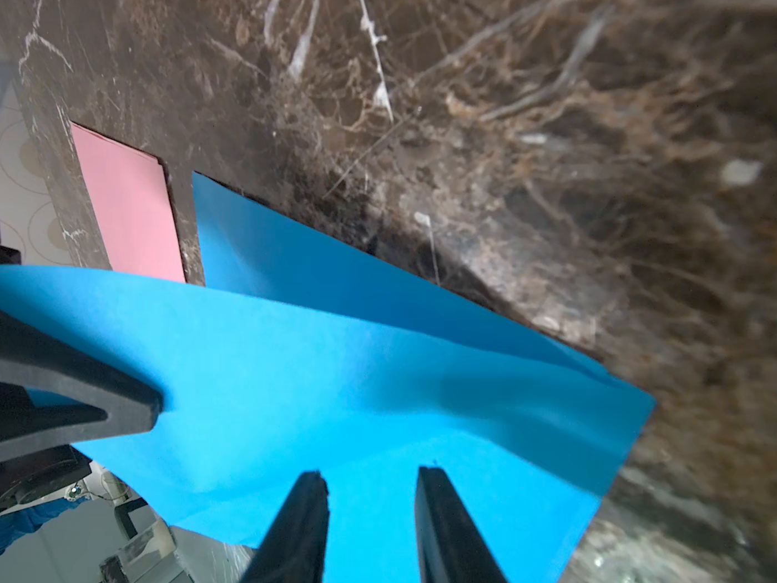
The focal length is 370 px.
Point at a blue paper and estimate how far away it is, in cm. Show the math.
Pixel: (341, 371)
Edge pixels: (7, 266), (582, 535)
Apparent size = √((582 − 7)² + (535 − 266)²) = 635 px
Real size ≈ 16.8 cm
Distance from the camera = focal length × real size / apparent size = 370 × 16.8 / 635 = 9.8 cm
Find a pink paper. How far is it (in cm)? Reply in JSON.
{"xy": [123, 172], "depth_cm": 25.9}
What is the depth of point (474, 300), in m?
0.098
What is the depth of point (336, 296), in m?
0.133
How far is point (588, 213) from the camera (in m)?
0.074
